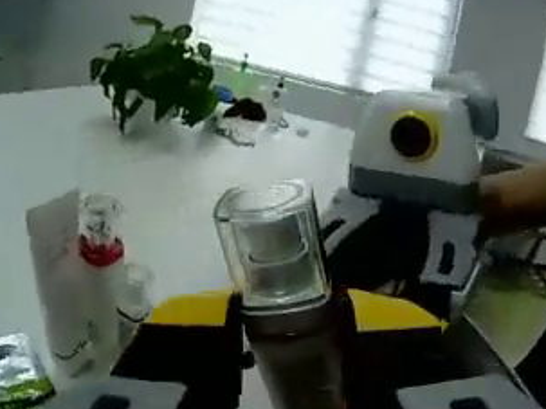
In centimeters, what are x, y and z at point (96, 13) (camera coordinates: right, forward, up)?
(-139.9, 244.3, 139.3)

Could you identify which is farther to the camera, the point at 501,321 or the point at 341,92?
the point at 341,92

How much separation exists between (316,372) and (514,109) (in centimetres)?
271.0

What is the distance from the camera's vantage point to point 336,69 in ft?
7.79

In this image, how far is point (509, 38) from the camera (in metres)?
2.02

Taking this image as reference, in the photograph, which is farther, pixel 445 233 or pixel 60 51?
pixel 60 51

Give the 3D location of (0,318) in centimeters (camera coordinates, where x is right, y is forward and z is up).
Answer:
(-29.9, 33.4, -14.6)

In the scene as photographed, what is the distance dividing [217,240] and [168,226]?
8.8 cm

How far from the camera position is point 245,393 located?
361mm

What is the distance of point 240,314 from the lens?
113 mm

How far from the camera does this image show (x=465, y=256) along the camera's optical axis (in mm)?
172

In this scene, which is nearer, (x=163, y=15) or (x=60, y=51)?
(x=163, y=15)

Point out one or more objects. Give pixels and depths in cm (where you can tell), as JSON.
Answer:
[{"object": "clear cap", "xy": [274, 247]}, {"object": "potted green plant", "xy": [157, 72], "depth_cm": 93.3}]

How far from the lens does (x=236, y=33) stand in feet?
7.90

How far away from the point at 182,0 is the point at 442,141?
264.7 cm

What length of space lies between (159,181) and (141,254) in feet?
0.98

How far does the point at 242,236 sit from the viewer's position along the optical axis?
0.343 ft

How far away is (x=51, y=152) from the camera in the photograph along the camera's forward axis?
2.543 ft
